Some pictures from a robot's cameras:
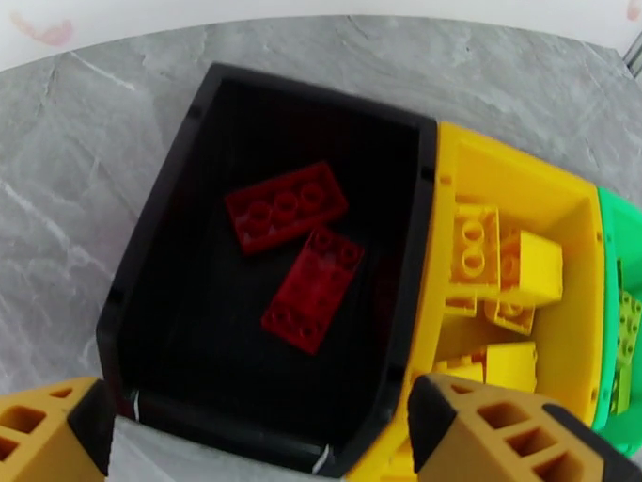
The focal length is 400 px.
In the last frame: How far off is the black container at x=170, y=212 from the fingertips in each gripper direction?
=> The TCP reaches the black container at x=170, y=212 after a tool-frame translation of 4.2 centimeters left, 0.4 centimeters up and 9.1 centimeters forward.
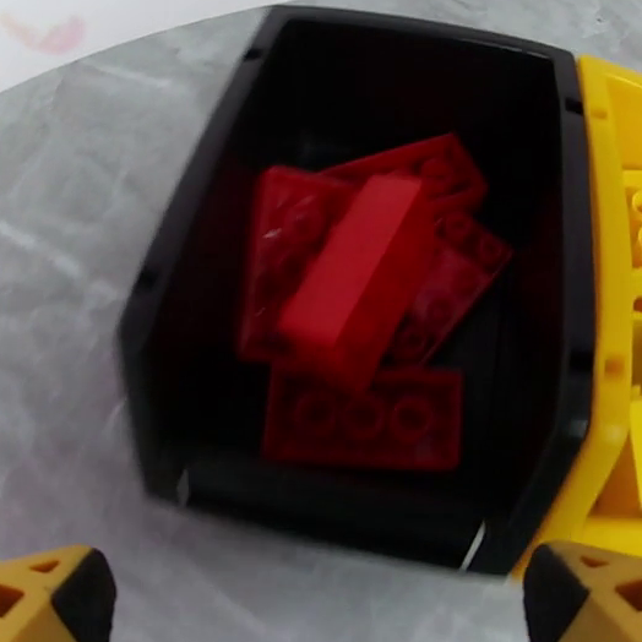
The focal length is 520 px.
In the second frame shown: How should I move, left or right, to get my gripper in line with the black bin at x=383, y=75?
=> The side of the gripper that the black bin at x=383, y=75 is on is the right.
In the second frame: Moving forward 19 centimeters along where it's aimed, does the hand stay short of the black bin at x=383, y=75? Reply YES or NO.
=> NO
